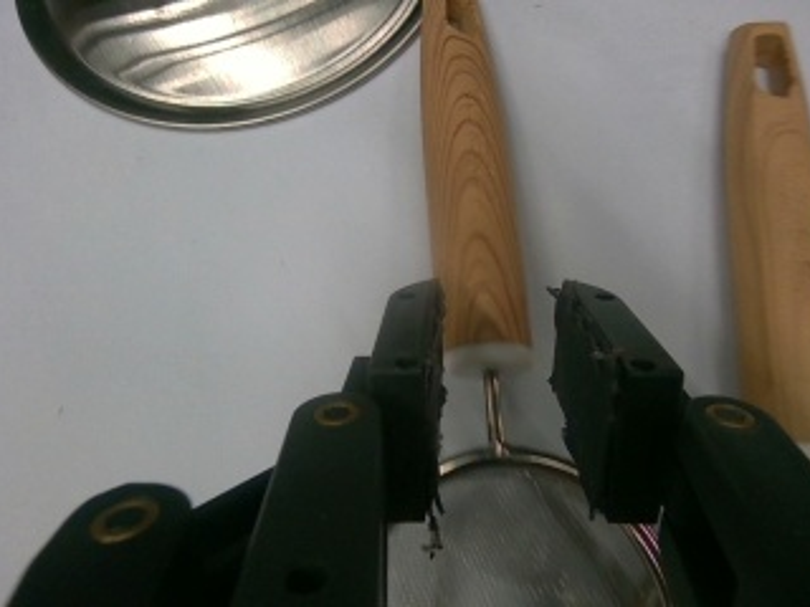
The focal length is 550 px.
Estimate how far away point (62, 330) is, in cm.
15.0
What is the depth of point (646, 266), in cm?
14.8
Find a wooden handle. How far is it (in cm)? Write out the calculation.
Pixel: (467, 155)
Edges: (429, 189), (510, 179)
Size in pixels = √((510 − 429)² + (189 − 179)²) = 82 px
Physical size ≈ 2.0 cm
Depth = focal length × physical size ÷ size in pixels = 550 × 2.0 ÷ 82 = 13.4 cm
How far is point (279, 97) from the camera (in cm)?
16.5
